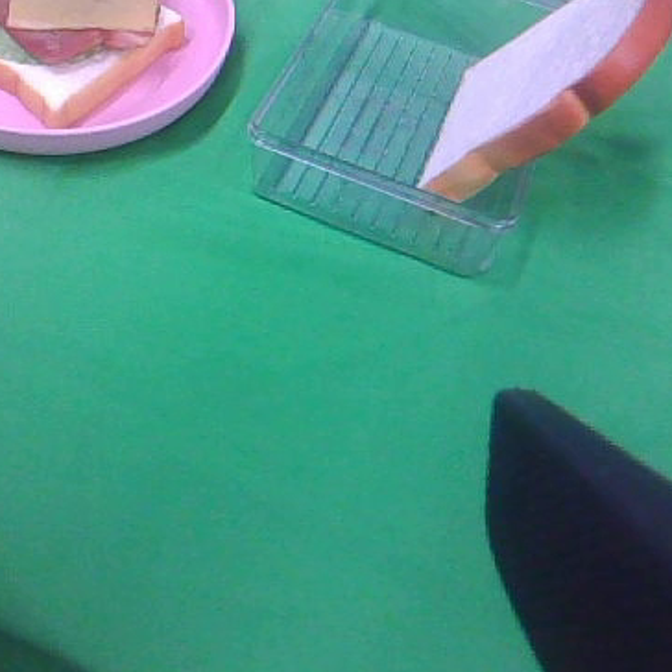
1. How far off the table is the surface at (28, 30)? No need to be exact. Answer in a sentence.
Its height is 34 millimetres.
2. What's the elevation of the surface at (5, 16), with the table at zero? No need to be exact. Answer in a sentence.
It's 33 millimetres up.
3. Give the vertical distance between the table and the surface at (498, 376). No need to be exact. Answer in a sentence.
Its height is 0 millimetres.
